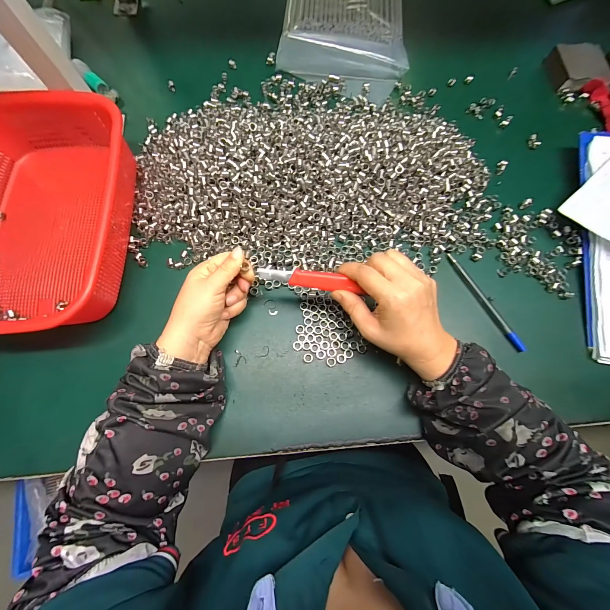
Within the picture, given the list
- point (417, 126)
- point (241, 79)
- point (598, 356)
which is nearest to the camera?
point (598, 356)

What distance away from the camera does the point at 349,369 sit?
0.32m

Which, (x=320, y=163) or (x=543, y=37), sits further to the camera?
(x=543, y=37)

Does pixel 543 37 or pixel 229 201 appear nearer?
pixel 229 201

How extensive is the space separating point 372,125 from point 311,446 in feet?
1.36

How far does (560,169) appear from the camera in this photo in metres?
0.39

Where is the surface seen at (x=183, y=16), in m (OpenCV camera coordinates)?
(-0.232, -0.550, 0.525)

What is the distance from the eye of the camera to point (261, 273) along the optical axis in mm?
278

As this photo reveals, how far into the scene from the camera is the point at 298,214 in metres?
0.36

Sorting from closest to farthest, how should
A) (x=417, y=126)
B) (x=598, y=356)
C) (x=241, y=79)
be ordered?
1. (x=598, y=356)
2. (x=417, y=126)
3. (x=241, y=79)

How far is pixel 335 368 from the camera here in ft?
1.05

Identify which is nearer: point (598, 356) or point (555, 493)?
point (555, 493)

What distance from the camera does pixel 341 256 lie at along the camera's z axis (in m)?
0.35

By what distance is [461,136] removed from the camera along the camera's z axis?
412 mm

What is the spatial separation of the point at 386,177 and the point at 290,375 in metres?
0.27

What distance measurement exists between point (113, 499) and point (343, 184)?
1.321ft

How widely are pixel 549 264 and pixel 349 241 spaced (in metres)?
0.26

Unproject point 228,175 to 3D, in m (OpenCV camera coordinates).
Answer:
(-0.096, -0.162, 0.345)

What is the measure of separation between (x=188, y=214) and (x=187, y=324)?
169mm

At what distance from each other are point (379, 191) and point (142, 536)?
0.43 metres

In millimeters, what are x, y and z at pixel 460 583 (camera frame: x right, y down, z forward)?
(100, 179, 176)

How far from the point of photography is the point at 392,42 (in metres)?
0.45

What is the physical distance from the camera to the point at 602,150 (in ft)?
1.23
